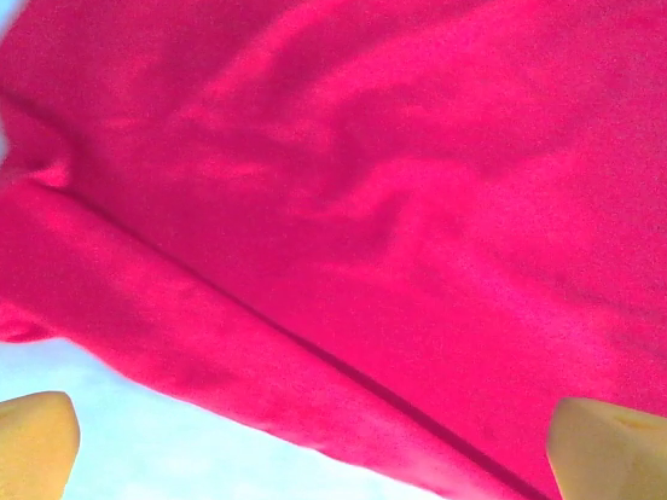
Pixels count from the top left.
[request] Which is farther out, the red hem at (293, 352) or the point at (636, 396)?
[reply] It's the point at (636, 396).
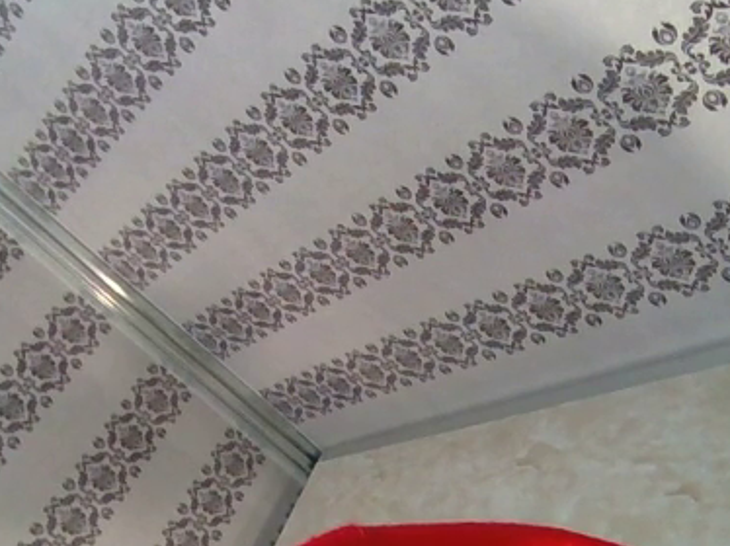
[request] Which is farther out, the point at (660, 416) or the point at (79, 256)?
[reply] It's the point at (79, 256).
